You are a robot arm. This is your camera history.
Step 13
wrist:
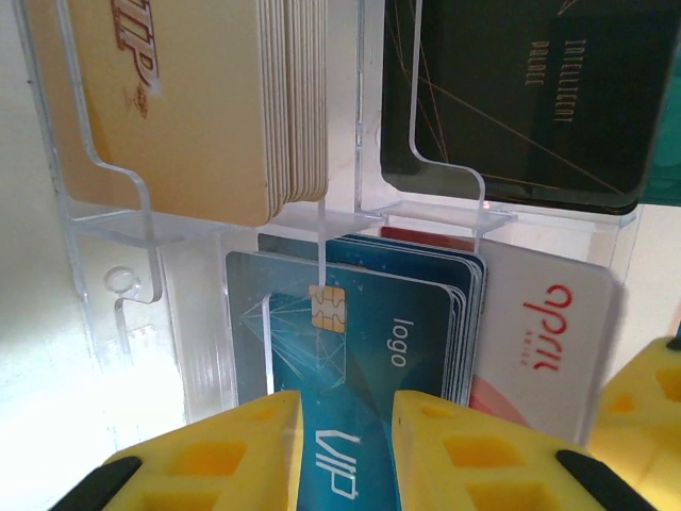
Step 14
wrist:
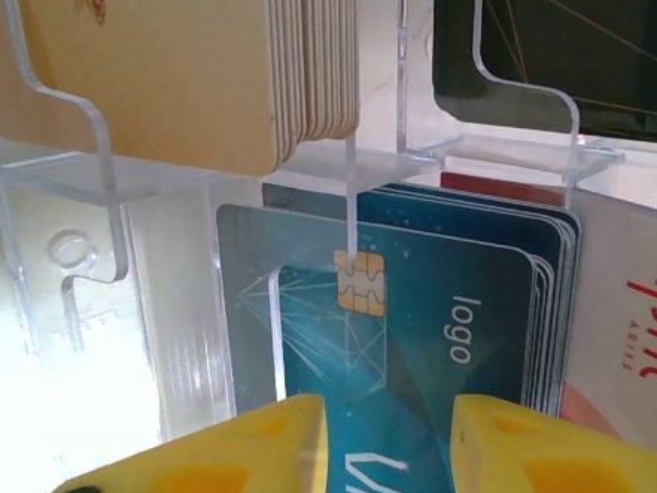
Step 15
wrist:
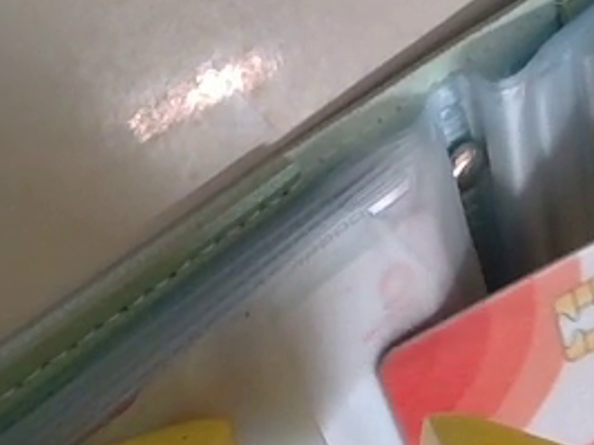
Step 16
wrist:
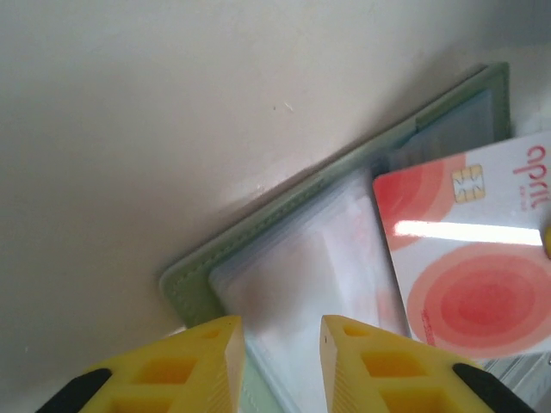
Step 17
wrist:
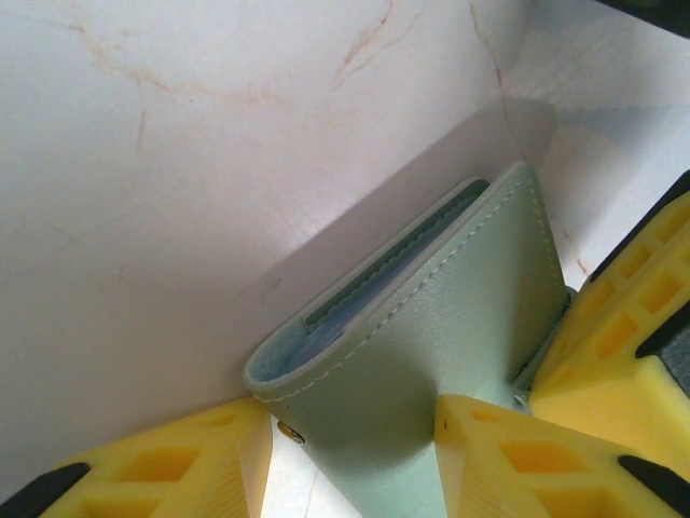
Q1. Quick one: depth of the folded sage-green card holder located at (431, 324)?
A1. 8.8 cm.

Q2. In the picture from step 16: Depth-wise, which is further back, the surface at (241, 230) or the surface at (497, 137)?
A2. The surface at (497, 137).

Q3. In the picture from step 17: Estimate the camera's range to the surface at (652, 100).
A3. 14.3 cm.

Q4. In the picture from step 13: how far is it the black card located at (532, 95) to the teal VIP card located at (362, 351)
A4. 6.3 cm.

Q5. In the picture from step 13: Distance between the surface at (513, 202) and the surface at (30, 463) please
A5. 13.0 cm.

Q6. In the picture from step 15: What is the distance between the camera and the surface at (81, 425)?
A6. 9.1 cm.

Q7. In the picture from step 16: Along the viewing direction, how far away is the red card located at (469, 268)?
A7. 11.8 cm.

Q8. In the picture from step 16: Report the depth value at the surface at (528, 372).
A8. 27.2 cm.

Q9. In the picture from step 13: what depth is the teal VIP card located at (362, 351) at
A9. 9.2 cm.

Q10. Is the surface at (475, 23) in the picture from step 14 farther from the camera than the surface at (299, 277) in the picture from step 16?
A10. Nope.

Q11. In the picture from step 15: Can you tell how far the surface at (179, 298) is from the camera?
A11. 9.4 cm.

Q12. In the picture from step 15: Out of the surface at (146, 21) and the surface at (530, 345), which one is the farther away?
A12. The surface at (530, 345).

